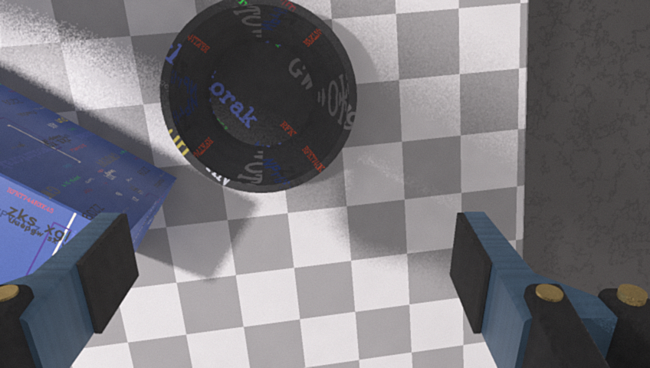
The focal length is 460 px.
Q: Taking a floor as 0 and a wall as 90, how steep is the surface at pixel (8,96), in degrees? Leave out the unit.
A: 90
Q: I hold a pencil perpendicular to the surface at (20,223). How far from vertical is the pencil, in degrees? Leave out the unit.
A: 0
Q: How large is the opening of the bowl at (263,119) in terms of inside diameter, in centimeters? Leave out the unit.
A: 9.2
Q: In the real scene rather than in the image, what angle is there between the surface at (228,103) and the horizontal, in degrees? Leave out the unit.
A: 0
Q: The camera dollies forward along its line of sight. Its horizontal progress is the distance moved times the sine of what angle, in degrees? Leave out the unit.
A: 15
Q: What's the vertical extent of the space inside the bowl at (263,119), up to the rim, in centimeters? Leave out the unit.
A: 3.2
